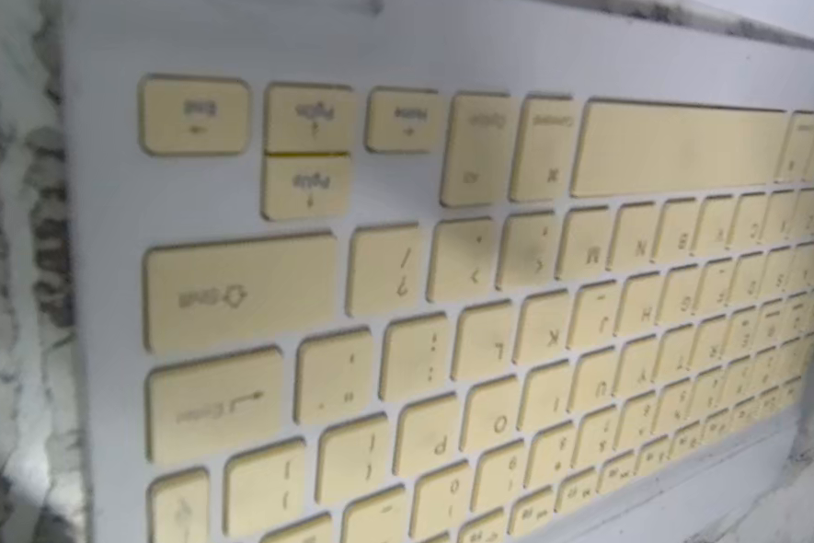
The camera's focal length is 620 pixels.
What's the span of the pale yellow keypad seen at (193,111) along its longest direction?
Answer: 1.4 centimetres
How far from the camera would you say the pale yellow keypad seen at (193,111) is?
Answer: 8.0 centimetres
